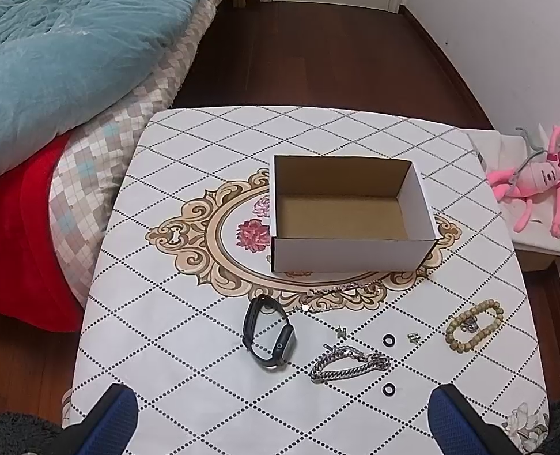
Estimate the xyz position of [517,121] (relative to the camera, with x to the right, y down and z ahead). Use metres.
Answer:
(0.850, -0.423, 1.040)

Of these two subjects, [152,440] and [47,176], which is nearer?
[152,440]

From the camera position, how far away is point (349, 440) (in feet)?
0.971

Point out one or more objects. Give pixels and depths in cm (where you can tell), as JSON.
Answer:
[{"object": "silver chain bracelet", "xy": [350, 365]}, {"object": "bed", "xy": [19, 65], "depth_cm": 40.6}, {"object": "tabletop", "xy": [220, 440], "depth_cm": 29.3}, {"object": "wooden bead bracelet", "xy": [474, 324]}, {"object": "black watch", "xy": [269, 333], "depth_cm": 36.0}, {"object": "open cardboard box", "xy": [350, 212], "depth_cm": 45.4}]

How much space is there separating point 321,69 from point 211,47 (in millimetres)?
580

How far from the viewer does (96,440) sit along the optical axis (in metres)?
0.072

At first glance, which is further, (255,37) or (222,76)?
(255,37)

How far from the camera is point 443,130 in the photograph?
0.578m

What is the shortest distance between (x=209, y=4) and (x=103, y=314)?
105.0 centimetres

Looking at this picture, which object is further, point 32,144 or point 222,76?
point 222,76

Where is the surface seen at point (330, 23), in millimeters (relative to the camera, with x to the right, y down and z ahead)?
(291, -1225, 1845)

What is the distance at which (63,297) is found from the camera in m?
0.494

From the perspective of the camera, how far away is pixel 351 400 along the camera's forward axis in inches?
12.58

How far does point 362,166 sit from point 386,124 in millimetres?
191

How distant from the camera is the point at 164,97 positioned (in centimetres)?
64.5

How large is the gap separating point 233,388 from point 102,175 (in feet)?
1.210

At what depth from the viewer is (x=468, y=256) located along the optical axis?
424 millimetres

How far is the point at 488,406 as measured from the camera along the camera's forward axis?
0.311 metres
